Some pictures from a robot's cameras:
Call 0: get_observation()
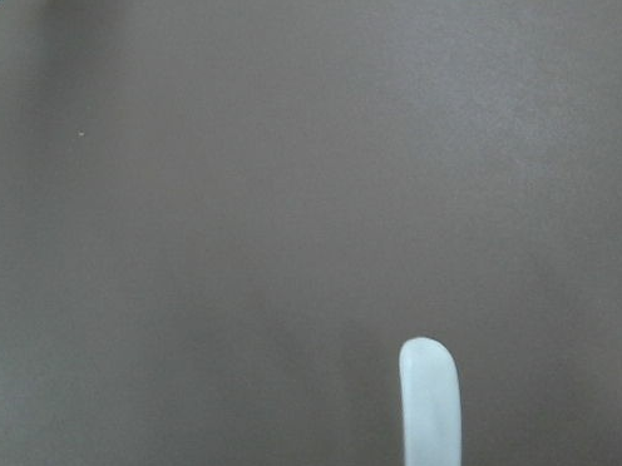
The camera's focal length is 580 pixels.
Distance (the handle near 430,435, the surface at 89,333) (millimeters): 192
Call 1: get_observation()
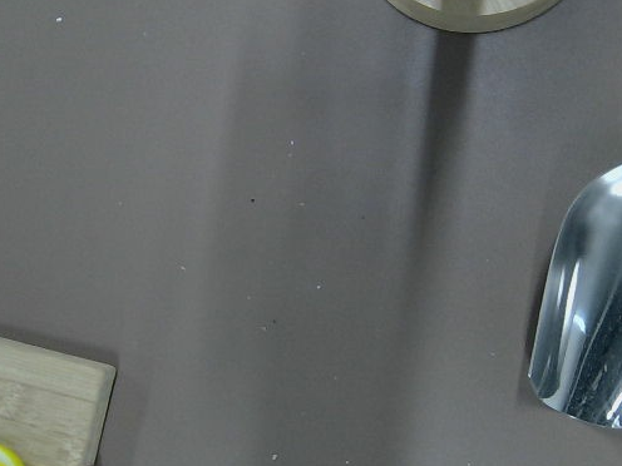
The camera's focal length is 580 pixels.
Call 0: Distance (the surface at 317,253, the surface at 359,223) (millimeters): 25
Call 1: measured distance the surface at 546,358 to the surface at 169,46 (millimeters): 300
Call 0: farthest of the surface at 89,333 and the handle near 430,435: surface at 89,333
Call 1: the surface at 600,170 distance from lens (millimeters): 330
